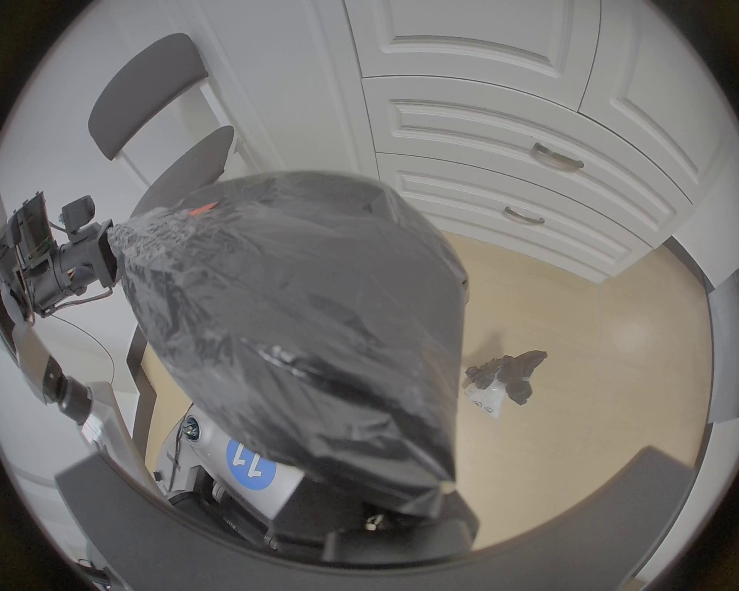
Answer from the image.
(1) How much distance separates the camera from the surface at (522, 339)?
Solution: About 17.7 inches.
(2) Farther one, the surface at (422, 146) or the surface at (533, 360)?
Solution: The surface at (422, 146).
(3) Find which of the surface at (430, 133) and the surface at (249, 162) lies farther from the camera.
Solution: The surface at (249, 162).
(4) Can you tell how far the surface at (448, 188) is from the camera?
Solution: About 17.5 inches.
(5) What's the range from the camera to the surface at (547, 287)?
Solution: About 19.0 inches.
